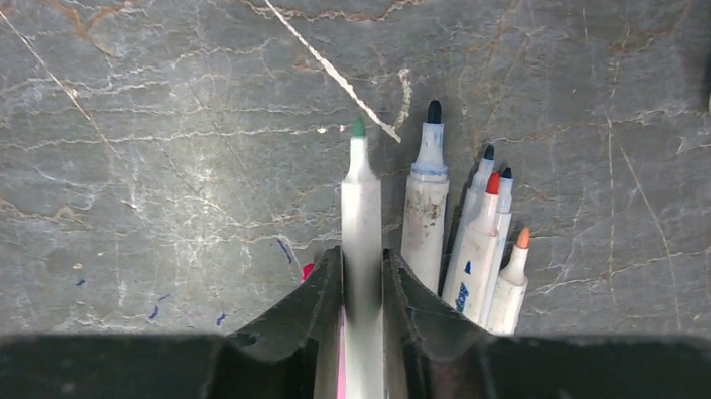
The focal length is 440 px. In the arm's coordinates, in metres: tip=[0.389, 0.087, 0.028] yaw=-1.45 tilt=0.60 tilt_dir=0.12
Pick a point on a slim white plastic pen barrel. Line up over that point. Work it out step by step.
Slim white plastic pen barrel: at (428, 183)
Going straight down, the gripper lands at: (363, 256)
Offset right in the image ≈ 0.023 m
Offset up in the image ≈ 0.024 m
Image right, in the arm's axes = (cos(yaw), sin(yaw)) = (cos(-1.45), sin(-1.45)) = (0.121, -0.993)
Image up, in the arm's axes = (-sin(yaw), cos(yaw)) = (0.993, 0.121)
Move = offset right × image right + offset up × image up = 0.023 × (0.121, -0.993) + 0.024 × (0.993, 0.121) = (0.027, -0.020) m
Target = tip + move = (0.389, 0.087) + (0.027, -0.020) = (0.416, 0.067) m
Length of the move = √(0.027² + (-0.020)²) = 0.034 m
Lined up to begin with (within 0.02 m)? 0.034 ≥ 0.02, so no
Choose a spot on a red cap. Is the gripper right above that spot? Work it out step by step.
Red cap: at (493, 183)
Going straight down, the gripper lands at: (363, 256)
Offset right in the image ≈ 0.046 m
Offset up in the image ≈ 0.024 m
Image right, in the arm's axes = (cos(yaw), sin(yaw)) = (cos(-1.45), sin(-1.45)) = (0.121, -0.993)
Image up, in the arm's axes = (-sin(yaw), cos(yaw)) = (0.993, 0.121)
Move = offset right × image right + offset up × image up = 0.046 × (0.121, -0.993) + 0.024 × (0.993, 0.121) = (0.029, -0.043) m
Target = tip + move = (0.389, 0.087) + (0.029, -0.043) = (0.418, 0.044) m
Length of the move = √(0.029² + (-0.043)²) = 0.052 m
Lined up (within 0.02 m)? 0.052 ≥ 0.02, so no
